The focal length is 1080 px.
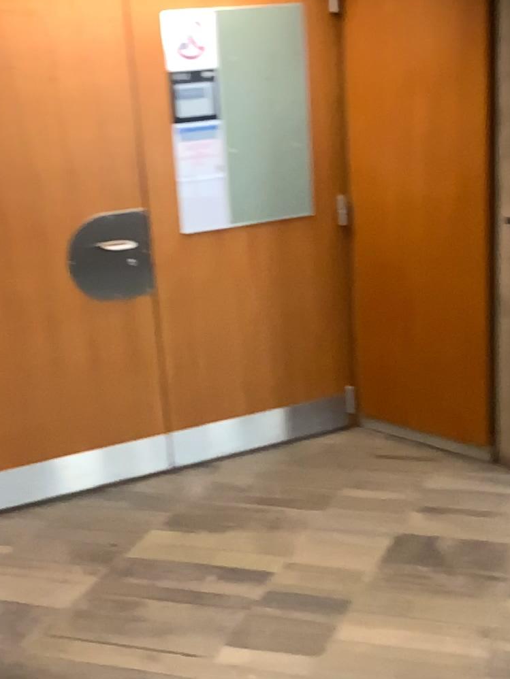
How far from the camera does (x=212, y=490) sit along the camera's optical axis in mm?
4420

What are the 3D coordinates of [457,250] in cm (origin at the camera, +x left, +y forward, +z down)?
(-81, 438, -35)

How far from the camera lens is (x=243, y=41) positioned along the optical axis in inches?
178

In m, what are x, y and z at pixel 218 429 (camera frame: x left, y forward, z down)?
(0.17, 4.81, 0.40)

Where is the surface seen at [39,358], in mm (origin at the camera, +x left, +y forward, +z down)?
(877, 4346, 76)

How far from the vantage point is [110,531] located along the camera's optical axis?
406 cm

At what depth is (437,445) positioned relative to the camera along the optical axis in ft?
15.3

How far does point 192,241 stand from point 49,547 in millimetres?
1435

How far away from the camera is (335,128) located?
4811 mm

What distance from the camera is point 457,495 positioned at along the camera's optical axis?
4175 millimetres

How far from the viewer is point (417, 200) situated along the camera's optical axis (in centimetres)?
450

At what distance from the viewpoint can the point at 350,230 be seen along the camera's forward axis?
15.9 ft

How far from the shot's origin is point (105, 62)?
4256mm

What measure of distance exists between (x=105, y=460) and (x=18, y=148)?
4.39ft
